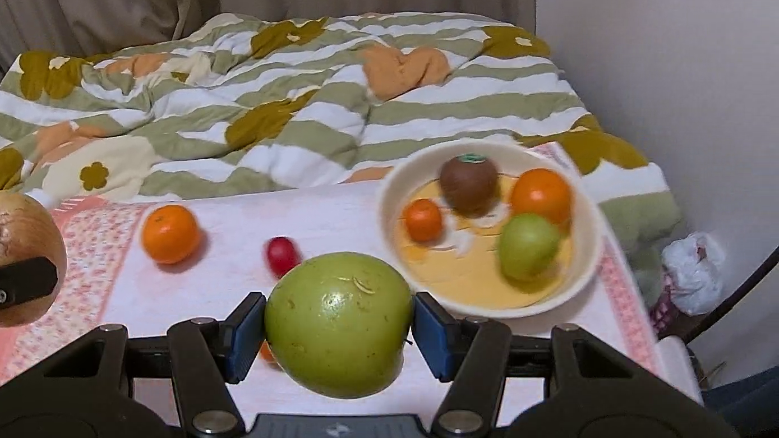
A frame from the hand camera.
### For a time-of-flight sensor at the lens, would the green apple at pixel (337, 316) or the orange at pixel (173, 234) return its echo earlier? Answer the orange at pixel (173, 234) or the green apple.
The green apple.

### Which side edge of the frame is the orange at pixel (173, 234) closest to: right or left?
Left.

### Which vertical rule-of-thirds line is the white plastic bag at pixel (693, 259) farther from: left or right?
Left.

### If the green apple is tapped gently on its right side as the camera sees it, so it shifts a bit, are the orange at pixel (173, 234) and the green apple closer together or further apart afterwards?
Closer together.

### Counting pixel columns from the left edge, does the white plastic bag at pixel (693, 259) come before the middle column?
No.

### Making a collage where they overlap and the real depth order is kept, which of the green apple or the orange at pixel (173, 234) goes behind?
The orange.

